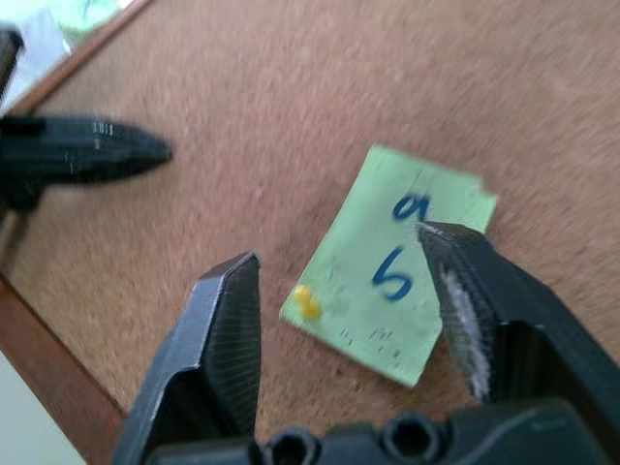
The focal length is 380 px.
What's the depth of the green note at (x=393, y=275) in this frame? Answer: It's about 13.7 centimetres away.
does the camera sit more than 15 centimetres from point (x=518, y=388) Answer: no
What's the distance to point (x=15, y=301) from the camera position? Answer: I'd say 17.0 centimetres.
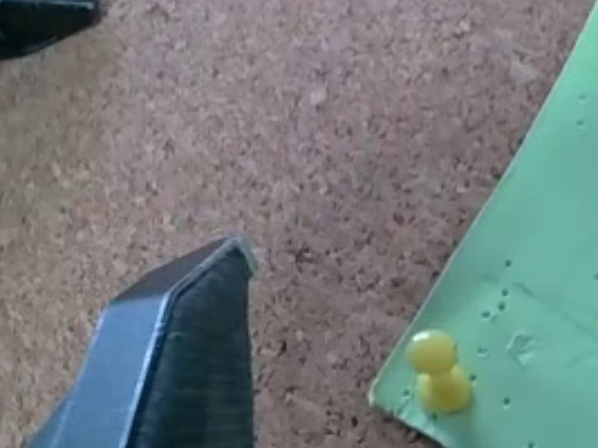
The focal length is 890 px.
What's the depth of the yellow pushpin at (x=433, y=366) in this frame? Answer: It's about 12.2 centimetres away.
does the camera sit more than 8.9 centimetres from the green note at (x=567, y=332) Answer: yes
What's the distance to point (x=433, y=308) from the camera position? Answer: I'd say 13.6 centimetres.
